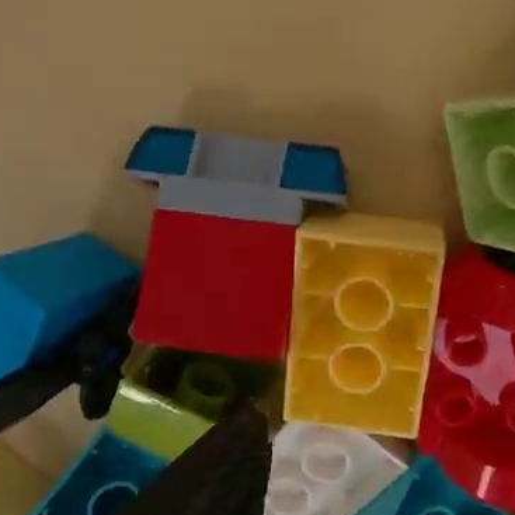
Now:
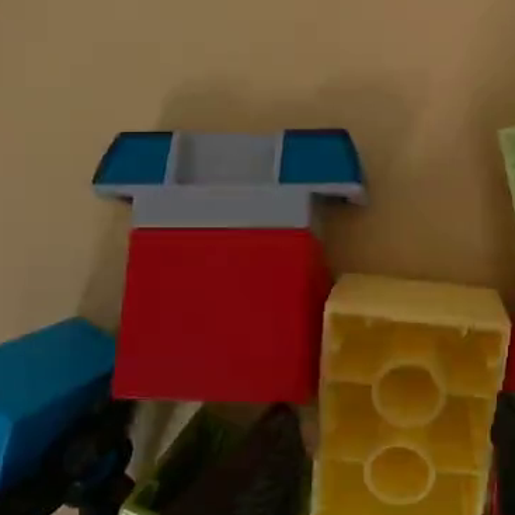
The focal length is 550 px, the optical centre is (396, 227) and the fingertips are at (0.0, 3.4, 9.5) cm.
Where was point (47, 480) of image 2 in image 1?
[60, 363]
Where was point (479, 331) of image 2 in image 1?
[420, 254]
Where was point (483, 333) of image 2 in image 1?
[423, 255]
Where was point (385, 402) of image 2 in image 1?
[345, 310]
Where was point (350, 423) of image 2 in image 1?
[316, 328]
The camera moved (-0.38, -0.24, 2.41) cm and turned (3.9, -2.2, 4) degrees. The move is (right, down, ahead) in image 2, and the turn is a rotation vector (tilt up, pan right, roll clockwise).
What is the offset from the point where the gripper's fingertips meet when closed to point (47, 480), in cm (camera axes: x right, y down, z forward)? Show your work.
In image 1: (60, 363)
Lens distortion: small
Without the rotation = (60, 363) rotated by (-3.9, 2.2, -4) degrees = (93, 422)
Parallax in y = 422 - 480 = -58 px
Pixels from centre = 422 - 227 = 195 px
Depth = (focal length × move down - pixels from centre × move ahead) / parallax = (550 × (-0.24) - 195 × 2.41) / (-58) = (-132 - 469.95) / (-58) = -601.95 / (-58) = 10.4 cm
Right of the camera ≈ -6.7 cm
Down from the camera ≈ 4.9 cm
Offset = (right, down, depth) - fingertips = (-6.7, 4.9, 10.4) - (0.0, 3.4, 9.5) = (-6.7, 1.5, 0.9) cm
Between the fingers? no
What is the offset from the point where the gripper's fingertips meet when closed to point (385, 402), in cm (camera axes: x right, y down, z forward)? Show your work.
In image 1: (345, 310)
Lens distortion: small
Without the rotation = (345, 310) rotated by (-3.9, 2.2, -4) degrees = (373, 351)
Parallax in y = 351 - 402 = -51 px
Pixels from centre = 351 - 227 = 124 px
Depth = (focal length × move down - pixels from centre × move ahead) / parallax = (550 × (-0.24) - 124 × 2.41) / (-51) = (-132 - 298.84) / (-51) = -430.84 / (-51) = 8.4 cm
Right of the camera = (x - centre x) × depth / focal length = (385 - 396) × 8.4 / 550 = -0.2 cm
Down from the camera = (y - centre y) × depth / focal length = (402 - 227) × 8.4 / 550 = 2.7 cm
Offset = (right, down, depth) - fingertips = (-0.2, 2.7, 8.4) - (0.0, 3.4, 9.5) = (-0.2, -0.7, -1.1) cm
Between the fingers? maybe
